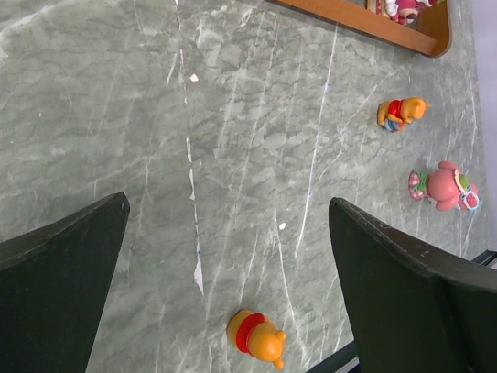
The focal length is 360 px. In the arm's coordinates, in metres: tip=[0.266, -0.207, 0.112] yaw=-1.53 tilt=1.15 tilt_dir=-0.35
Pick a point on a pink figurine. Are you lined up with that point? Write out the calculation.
Pink figurine: at (394, 0)
Where the gripper would land, going straight down: (129, 203)
Error right in the image ≈ 0.259 m
Error up in the image ≈ 0.217 m
Image right, in the arm's axes = (cos(yaw), sin(yaw)) = (cos(-1.53), sin(-1.53)) = (0.041, -0.999)
Image up, in the arm's axes = (-sin(yaw), cos(yaw)) = (0.999, 0.041)
Move = error right × image right + error up × image up = 0.259 × (0.041, -0.999) + 0.217 × (0.999, 0.041) = (0.227, -0.250) m
Target = tip + move = (0.266, -0.207) + (0.227, -0.250) = (0.493, -0.457) m
Length of the move = √(0.227² + (-0.250)²) = 0.338 m
Lined up (within 0.02 m)? 0.338 ≥ 0.02, so no
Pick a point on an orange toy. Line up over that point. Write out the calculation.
Orange toy: at (253, 333)
Where the gripper would land, going straight down: (129, 203)
Error right in the image ≈ 0.080 m
Error up in the image ≈ -0.087 m
Image right, in the arm's axes = (cos(yaw), sin(yaw)) = (cos(-1.53), sin(-1.53)) = (0.041, -0.999)
Image up, in the arm's axes = (-sin(yaw), cos(yaw)) = (0.999, 0.041)
Move = error right × image right + error up × image up = 0.080 × (0.041, -0.999) + (-0.087) × (0.999, 0.041) = (-0.084, -0.083) m
Target = tip + move = (0.266, -0.207) + (-0.084, -0.083) = (0.182, -0.290) m
Length of the move = √((-0.084)² + (-0.083)²) = 0.118 m
Lined up before moving (within 0.02 m)? 0.118 ≥ 0.02, so no
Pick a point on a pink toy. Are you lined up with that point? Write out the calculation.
Pink toy: at (446, 186)
Where the gripper would land, going straight down: (129, 203)
Error right in the image ≈ 0.354 m
Error up in the image ≈ 0.024 m
Image right, in the arm's axes = (cos(yaw), sin(yaw)) = (cos(-1.53), sin(-1.53)) = (0.041, -0.999)
Image up, in the arm's axes = (-sin(yaw), cos(yaw)) = (0.999, 0.041)
Move = error right × image right + error up × image up = 0.354 × (0.041, -0.999) + 0.024 × (0.999, 0.041) = (0.038, -0.353) m
Target = tip + move = (0.266, -0.207) + (0.038, -0.353) = (0.304, -0.560) m
Length of the move = √(0.038² + (-0.353)²) = 0.355 m
Lined up (within 0.02 m)? 0.355 ≥ 0.02, so no
